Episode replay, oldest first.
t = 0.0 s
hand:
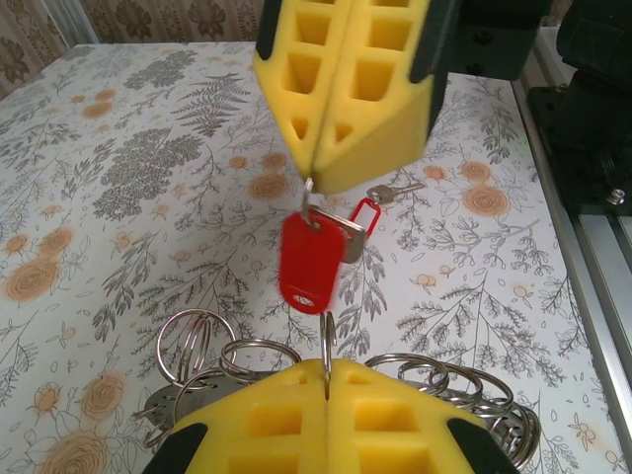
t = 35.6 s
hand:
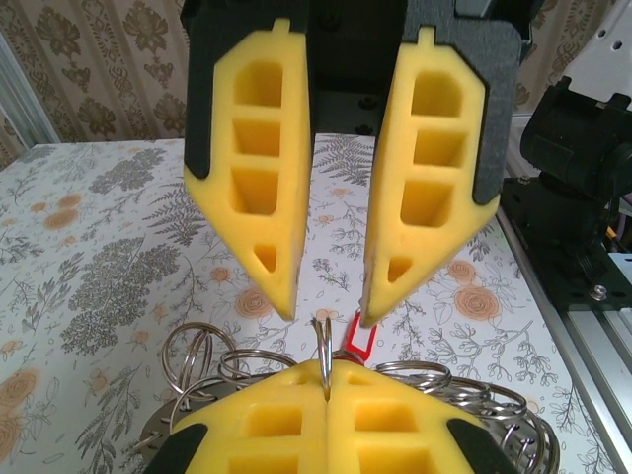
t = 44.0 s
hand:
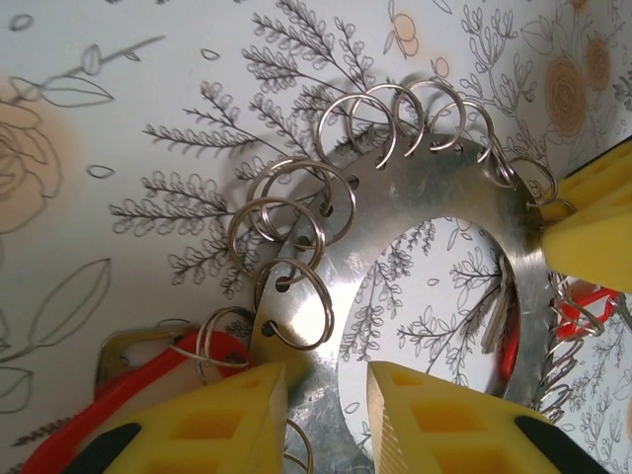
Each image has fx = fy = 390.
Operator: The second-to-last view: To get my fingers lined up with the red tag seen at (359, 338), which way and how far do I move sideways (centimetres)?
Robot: 3 to the right
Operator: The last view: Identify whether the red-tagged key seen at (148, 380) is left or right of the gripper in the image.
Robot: left
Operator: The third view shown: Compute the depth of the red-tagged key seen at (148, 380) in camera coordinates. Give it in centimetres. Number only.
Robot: 8
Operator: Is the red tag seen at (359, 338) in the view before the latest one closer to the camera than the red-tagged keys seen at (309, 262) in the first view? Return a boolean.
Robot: False
